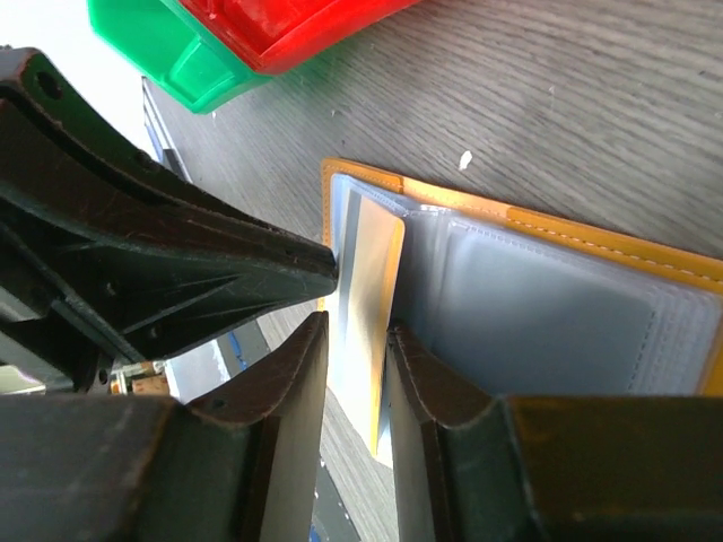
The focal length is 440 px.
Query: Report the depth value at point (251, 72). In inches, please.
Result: Approximately 6.4in.
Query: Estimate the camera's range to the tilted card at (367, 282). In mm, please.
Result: 153mm from the camera.
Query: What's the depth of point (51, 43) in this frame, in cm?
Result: Roughly 57.3cm from the viewpoint.
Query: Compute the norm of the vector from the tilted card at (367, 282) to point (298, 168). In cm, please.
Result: I'd say 9.2cm.
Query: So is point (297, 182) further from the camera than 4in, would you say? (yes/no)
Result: Yes
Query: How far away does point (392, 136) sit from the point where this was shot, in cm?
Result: That's 15.0cm.
